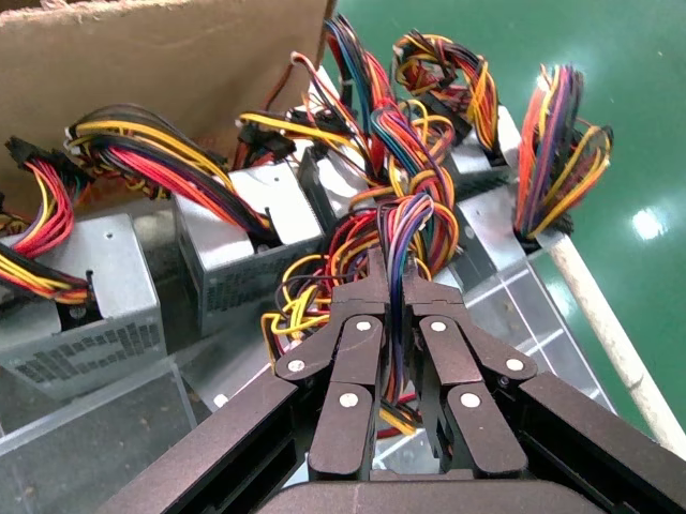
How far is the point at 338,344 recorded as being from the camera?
0.368ft

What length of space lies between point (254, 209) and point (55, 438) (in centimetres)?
24.3

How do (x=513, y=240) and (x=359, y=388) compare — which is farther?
(x=513, y=240)

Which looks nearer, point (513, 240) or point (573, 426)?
point (573, 426)

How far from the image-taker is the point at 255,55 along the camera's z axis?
1.231 ft

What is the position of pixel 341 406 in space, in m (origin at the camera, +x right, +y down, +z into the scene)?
(0.000, 0.029, 0.089)

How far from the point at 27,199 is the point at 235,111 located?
0.181 meters

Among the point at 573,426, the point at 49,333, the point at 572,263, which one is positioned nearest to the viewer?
the point at 573,426

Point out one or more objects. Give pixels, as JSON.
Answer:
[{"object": "wires", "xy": [406, 229]}]

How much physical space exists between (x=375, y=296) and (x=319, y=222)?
0.214 meters

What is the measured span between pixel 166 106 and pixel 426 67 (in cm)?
22.2

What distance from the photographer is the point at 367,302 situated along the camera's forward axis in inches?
5.13

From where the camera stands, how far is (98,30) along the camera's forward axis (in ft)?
0.957

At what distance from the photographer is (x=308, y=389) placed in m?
0.100

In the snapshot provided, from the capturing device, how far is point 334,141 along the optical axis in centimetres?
31.5

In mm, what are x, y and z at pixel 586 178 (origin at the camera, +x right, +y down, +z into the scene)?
(186, -60, 350)

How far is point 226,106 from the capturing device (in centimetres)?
40.9

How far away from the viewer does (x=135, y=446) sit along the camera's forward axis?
0.381m
